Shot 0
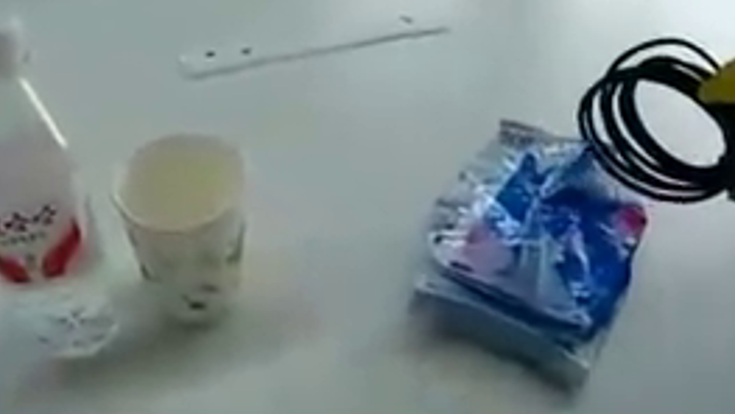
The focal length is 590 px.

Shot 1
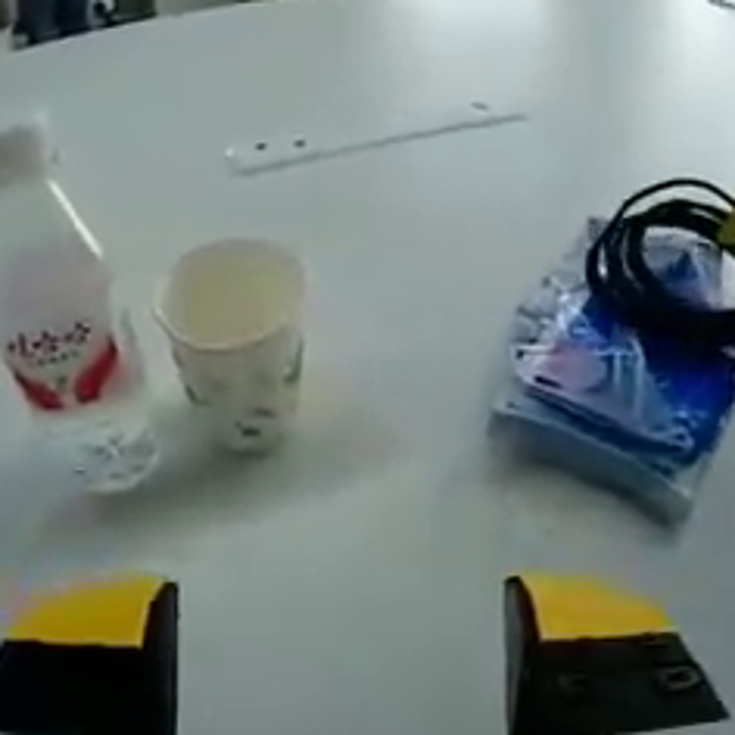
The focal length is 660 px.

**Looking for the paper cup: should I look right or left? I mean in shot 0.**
Left

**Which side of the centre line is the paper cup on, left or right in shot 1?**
Left

